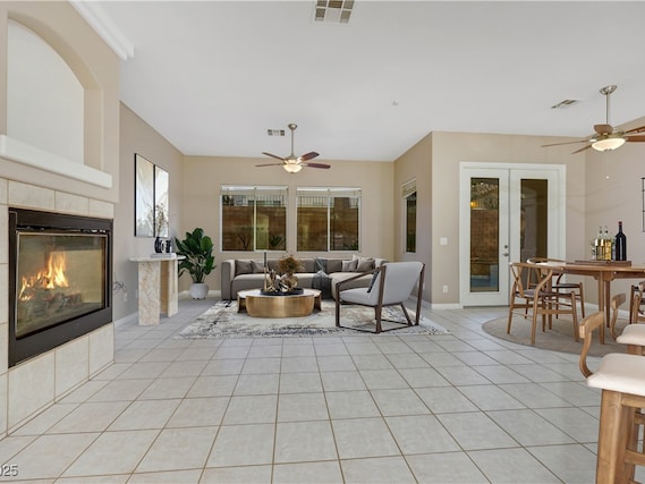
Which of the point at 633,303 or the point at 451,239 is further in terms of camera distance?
the point at 451,239

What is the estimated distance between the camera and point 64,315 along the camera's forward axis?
2.41 m

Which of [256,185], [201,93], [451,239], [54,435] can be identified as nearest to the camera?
[54,435]

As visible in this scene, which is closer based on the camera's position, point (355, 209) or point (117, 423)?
point (117, 423)

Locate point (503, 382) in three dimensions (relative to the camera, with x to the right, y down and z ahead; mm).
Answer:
(1409, 1093, 2687)

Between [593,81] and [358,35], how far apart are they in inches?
114

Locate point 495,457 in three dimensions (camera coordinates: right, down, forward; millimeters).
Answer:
(872, 1084, 1739)

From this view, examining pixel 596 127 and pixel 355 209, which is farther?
pixel 355 209

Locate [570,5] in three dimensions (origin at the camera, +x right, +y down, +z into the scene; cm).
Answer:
(191, -182, 267)

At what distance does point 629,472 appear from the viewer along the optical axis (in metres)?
1.44

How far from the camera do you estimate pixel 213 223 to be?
737cm

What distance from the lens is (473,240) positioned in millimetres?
5822

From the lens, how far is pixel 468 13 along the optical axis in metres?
2.75

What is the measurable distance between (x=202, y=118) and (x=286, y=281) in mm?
2743

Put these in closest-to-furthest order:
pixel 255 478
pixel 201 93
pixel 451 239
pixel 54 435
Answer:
pixel 255 478, pixel 54 435, pixel 201 93, pixel 451 239

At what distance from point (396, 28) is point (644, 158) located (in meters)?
4.45

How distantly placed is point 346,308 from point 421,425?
3.49m

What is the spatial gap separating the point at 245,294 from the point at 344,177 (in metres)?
3.88

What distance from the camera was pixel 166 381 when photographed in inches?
104

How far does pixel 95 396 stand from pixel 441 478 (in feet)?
7.50

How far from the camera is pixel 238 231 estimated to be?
7583 mm

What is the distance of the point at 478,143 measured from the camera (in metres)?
5.78

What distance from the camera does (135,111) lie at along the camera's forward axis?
481 centimetres
